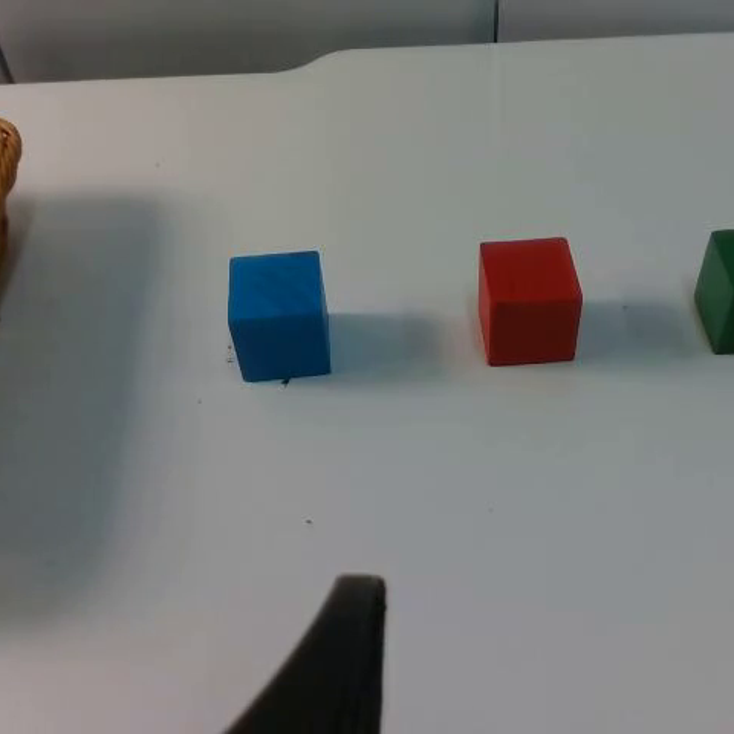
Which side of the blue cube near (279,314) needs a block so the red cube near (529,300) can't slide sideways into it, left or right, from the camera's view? Right
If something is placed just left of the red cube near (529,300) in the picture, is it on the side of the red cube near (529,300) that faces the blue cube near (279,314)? Yes
